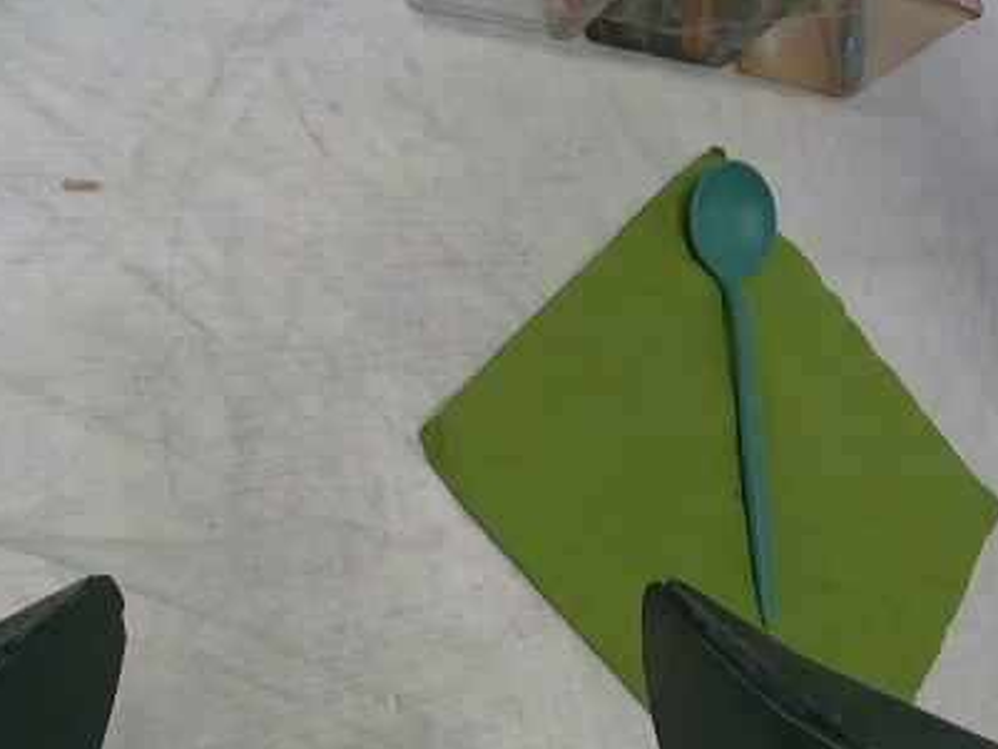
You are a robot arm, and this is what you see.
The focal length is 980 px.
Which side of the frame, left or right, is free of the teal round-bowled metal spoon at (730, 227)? Left.
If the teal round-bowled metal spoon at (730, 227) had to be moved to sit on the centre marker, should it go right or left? Left.
